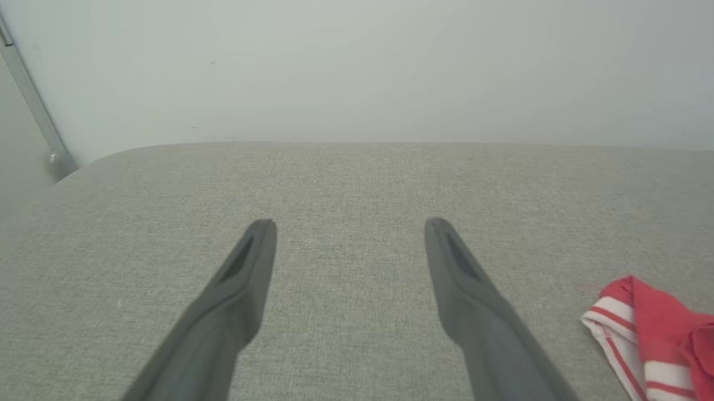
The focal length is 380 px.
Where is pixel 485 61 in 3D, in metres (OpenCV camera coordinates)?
(0.190, -0.205, 0.548)

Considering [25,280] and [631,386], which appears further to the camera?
[25,280]

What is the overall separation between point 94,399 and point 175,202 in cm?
17.8

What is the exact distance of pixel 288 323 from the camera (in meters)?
0.215

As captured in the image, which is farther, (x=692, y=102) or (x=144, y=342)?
(x=692, y=102)

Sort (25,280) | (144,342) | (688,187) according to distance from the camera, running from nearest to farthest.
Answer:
(144,342) < (25,280) < (688,187)

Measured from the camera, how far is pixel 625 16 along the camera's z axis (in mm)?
493

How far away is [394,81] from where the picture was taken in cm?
58.1

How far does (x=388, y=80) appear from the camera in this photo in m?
0.580

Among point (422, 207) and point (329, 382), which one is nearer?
point (329, 382)

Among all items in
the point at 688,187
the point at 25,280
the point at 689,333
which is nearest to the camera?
the point at 689,333

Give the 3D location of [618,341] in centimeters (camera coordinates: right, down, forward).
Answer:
(13.6, 7.4, 18.8)

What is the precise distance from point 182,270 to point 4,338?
10.6 cm

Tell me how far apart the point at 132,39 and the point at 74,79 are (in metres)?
0.153

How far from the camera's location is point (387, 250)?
261 millimetres

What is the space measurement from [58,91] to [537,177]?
2.597ft

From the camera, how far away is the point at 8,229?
1.070 feet

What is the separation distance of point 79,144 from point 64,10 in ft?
0.844

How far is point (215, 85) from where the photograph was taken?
624mm

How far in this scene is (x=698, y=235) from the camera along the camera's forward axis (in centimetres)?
25.8

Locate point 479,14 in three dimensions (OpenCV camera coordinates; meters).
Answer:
(0.171, -0.259, 0.516)

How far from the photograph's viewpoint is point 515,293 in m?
0.223

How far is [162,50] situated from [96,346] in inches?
20.99
